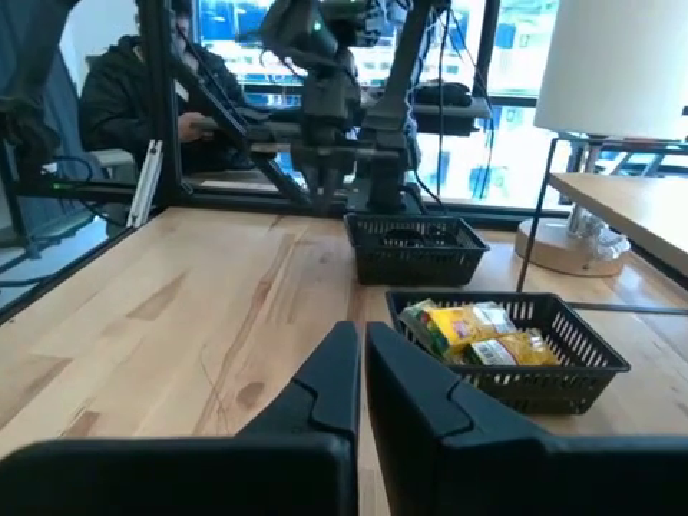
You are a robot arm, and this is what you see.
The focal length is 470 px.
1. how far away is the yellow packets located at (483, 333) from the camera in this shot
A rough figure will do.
The yellow packets located at (483, 333) sits about 0.36 m away.
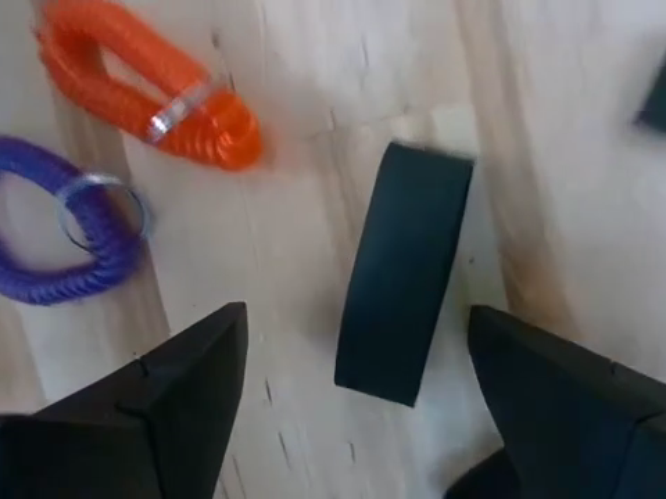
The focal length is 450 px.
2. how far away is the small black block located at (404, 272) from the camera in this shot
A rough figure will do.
The small black block located at (404, 272) sits about 0.10 m away.
